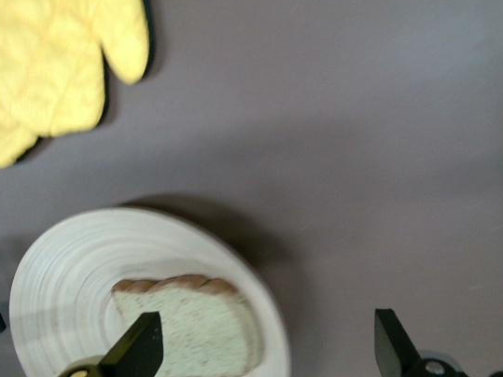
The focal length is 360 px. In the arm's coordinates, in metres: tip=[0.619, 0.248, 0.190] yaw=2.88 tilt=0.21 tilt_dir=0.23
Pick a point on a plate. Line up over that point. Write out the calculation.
Plate: pixel (64, 318)
Going straight down, the gripper lands at: (315, 206)
Offset right in the image ≈ -0.270 m
Offset up in the image ≈ -0.128 m
Image right, in the arm's axes = (cos(yaw), sin(yaw)) = (cos(2.88), sin(2.88)) = (-0.966, 0.259)
Image up, in the arm's axes = (-sin(yaw), cos(yaw)) = (-0.259, -0.966)
Move = offset right × image right + offset up × image up = -0.270 × (-0.966, 0.259) + (-0.128) × (-0.259, -0.966) = (0.294, 0.054) m
Goal = tip + move = (0.619, 0.248) + (0.294, 0.054) = (0.913, 0.302) m
Length of the move = √(0.294² + 0.054²) = 0.299 m
Lined up already (within 0.02 m)? 0.299 ≥ 0.02, so no
